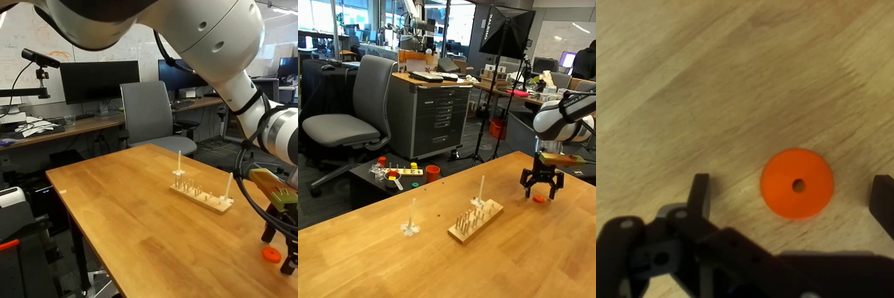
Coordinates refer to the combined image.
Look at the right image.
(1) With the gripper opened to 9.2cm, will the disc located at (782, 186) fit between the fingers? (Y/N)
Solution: Y
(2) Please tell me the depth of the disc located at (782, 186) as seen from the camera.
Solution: That's 15cm.
